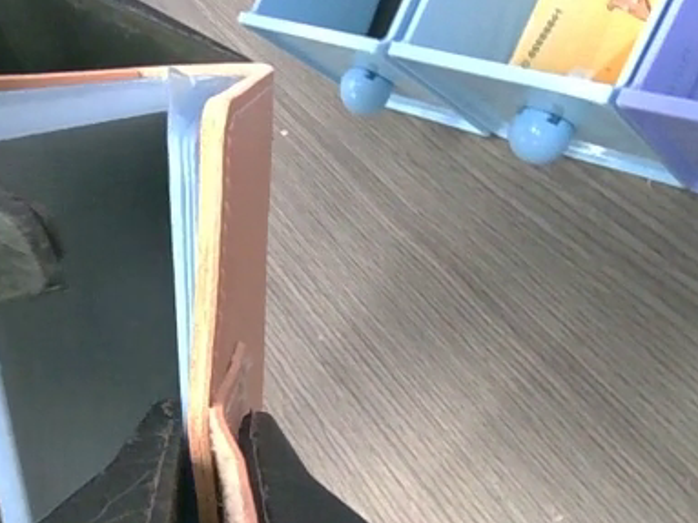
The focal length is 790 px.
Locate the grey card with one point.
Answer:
(71, 259)

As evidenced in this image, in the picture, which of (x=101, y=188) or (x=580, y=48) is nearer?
(x=101, y=188)

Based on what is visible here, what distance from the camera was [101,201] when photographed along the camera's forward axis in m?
0.13

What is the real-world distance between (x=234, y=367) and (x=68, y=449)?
0.151 ft

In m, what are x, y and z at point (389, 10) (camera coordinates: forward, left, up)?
(0.342, -0.015, 0.103)

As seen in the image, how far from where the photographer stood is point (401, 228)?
1.087 feet

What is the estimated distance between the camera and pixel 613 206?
28.4 centimetres

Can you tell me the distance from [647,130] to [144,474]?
173mm

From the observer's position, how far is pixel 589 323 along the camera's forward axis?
0.28 metres

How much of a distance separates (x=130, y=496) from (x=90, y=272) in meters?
0.06

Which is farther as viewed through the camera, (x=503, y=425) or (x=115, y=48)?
(x=503, y=425)

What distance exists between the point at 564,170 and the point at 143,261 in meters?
0.20

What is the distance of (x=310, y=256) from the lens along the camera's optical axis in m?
0.35

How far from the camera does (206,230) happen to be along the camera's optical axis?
0.369 ft

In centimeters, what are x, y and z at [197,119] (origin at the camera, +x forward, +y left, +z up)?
(11.7, 2.3, 2.1)

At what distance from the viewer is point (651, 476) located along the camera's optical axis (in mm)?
254

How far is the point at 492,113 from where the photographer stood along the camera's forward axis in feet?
0.91

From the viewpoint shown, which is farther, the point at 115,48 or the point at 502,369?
the point at 502,369
